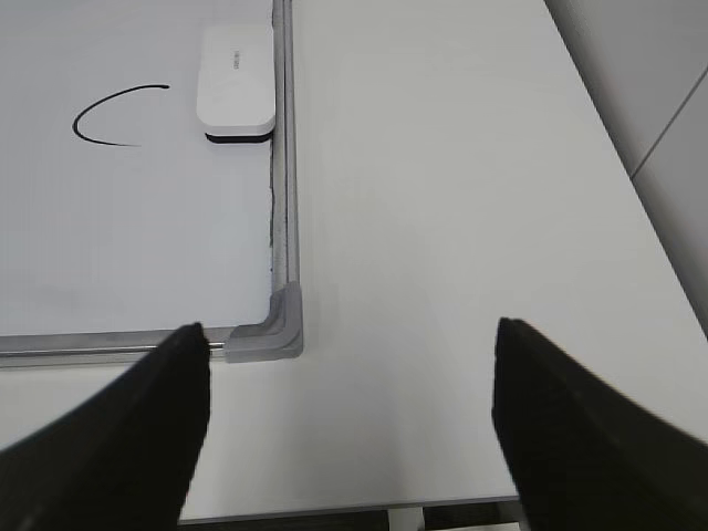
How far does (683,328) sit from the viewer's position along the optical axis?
36.9cm

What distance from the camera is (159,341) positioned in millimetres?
330

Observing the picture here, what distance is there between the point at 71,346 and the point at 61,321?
2.5 cm

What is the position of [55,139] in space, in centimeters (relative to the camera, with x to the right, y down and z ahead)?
(-23.6, -8.3, 43.0)

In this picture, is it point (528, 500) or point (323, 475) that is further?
point (323, 475)

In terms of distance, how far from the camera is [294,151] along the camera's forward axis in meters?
0.441

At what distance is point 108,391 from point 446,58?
0.507m

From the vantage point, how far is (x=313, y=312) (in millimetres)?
361

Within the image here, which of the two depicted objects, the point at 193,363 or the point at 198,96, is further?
the point at 198,96

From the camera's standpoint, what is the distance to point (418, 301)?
1.215 feet

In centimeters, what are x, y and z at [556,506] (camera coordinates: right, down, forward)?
(3.4, 4.4, 9.2)

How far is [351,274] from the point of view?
1.246 feet

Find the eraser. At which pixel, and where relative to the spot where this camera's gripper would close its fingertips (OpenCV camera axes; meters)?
(235, 77), offset (-0.098, -0.162, 0.323)

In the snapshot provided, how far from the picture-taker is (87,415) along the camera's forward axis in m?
0.082

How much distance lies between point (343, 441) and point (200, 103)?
27.8cm

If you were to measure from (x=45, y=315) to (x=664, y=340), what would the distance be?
0.399m

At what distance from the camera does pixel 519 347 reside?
0.345 feet

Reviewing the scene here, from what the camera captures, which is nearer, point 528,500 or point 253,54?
point 528,500
